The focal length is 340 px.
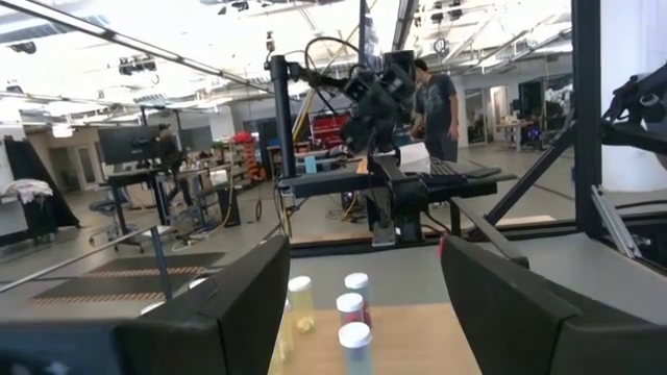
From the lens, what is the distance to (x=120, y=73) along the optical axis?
4.126 m

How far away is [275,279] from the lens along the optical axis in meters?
0.087

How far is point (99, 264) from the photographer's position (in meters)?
3.005

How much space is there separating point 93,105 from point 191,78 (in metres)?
1.325

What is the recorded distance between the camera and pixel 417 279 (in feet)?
1.686

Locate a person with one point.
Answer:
(436, 99)

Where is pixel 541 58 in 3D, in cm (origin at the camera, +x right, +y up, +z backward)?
(250.3, 160.5, -407.9)

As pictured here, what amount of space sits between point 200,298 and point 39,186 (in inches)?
184.76

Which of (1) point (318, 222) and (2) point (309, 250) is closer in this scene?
(2) point (309, 250)

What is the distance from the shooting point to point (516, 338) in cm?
6.9

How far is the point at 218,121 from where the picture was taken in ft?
14.228

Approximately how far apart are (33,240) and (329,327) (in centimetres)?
477.0

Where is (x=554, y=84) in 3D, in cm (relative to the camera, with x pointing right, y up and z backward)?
(258.9, 124.9, -395.9)

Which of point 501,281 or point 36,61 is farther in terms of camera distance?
point 36,61

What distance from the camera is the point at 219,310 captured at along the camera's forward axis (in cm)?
6.0

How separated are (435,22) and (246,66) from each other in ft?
7.750

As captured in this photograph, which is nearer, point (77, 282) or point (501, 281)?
point (501, 281)

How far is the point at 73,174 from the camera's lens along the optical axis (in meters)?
4.239
